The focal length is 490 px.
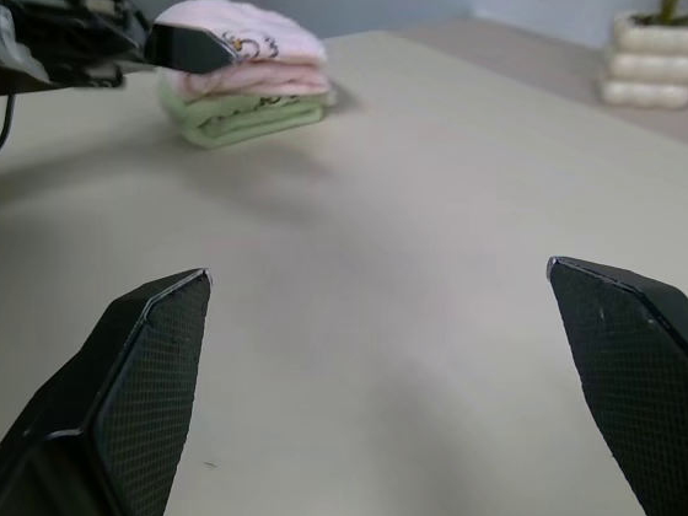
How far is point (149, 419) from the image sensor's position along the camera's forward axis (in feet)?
0.224

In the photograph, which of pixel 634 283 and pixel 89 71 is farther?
pixel 89 71

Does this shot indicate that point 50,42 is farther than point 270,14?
No

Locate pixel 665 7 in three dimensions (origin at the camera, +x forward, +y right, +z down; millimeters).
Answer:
(490, 326, -254)

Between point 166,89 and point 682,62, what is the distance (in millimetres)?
515

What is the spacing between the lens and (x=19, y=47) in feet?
0.859

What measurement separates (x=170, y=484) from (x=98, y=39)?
11.36 inches

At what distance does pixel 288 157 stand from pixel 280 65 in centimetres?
9.0

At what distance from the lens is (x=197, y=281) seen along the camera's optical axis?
0.308 ft

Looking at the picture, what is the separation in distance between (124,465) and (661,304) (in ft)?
0.257

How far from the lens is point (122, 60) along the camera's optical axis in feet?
0.971

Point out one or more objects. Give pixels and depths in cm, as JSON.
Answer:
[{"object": "light green towel", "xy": [248, 116], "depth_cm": 45.8}]

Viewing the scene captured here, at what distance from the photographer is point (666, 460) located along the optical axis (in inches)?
2.62

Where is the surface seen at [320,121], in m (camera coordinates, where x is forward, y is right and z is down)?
(0.501, -0.025, -0.143)

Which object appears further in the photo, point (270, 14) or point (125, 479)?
point (270, 14)

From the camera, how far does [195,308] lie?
0.303ft

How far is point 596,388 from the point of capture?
84 mm

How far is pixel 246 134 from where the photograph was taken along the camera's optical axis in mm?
463
